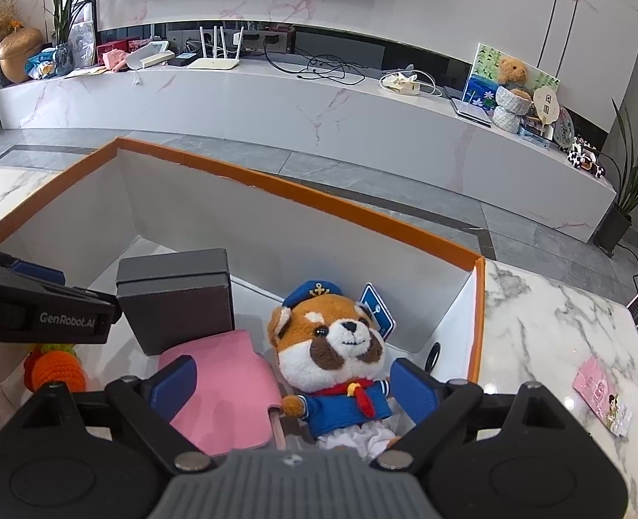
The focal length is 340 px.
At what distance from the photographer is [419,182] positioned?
53.13 inches

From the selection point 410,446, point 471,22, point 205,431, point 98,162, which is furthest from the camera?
point 471,22

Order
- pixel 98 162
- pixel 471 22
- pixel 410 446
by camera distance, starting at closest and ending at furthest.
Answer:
pixel 410 446
pixel 98 162
pixel 471 22

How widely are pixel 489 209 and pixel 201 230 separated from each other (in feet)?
4.44

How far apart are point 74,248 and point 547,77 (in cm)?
164.8

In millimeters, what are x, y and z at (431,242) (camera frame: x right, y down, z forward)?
(70, -11, 208)

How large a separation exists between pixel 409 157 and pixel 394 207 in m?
0.25

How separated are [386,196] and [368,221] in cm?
104.8

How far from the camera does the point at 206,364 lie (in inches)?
8.45

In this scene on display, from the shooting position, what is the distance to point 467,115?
3.853ft

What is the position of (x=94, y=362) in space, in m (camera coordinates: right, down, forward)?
(-0.181, 0.080, 0.226)

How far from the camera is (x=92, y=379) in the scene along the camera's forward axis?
216 mm

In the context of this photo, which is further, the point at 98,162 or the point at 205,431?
the point at 98,162

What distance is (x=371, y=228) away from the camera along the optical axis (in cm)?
22.0

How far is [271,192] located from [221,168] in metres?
0.04

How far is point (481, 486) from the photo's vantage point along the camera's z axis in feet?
0.15

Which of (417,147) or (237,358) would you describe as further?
(417,147)

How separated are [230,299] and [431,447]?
180mm

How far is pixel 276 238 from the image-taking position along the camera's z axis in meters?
0.26

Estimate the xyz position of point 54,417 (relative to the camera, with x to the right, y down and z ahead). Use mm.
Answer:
(-71, 41, 64)

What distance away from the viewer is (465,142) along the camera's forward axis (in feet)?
3.92

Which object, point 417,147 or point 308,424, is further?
point 417,147

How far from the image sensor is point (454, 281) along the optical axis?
0.21m
